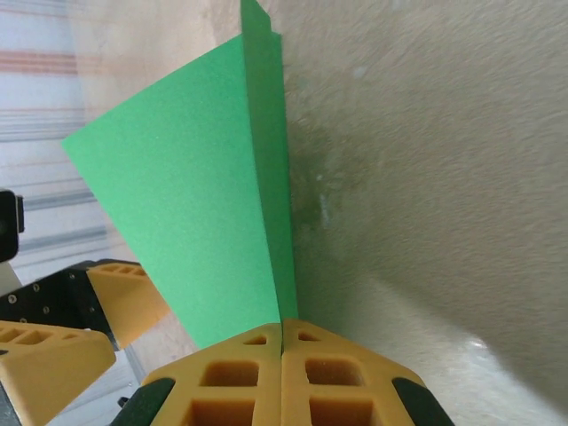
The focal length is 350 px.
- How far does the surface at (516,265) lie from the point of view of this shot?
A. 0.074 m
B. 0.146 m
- A.
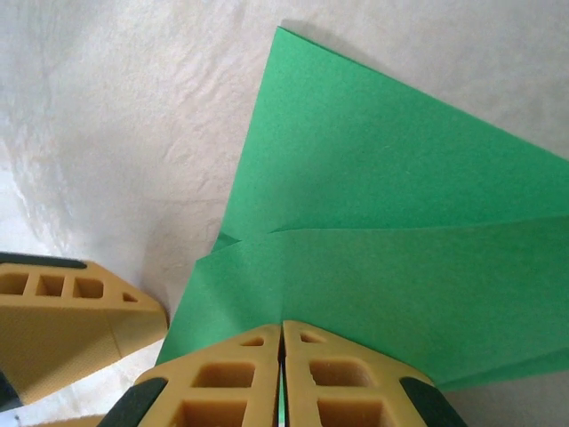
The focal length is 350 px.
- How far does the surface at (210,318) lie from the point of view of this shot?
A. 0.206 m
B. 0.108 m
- B.
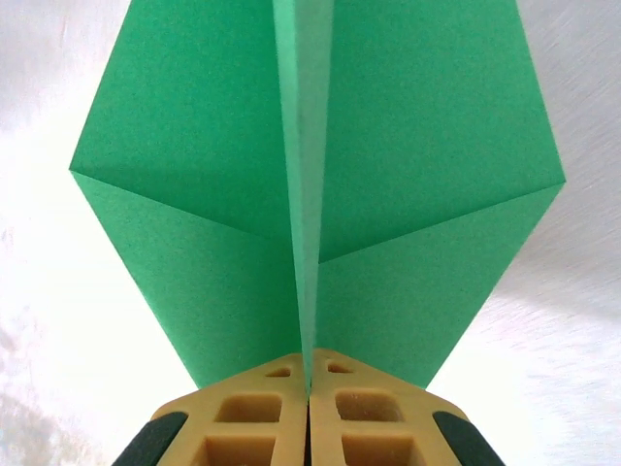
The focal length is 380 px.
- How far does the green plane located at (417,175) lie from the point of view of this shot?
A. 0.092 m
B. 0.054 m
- A.
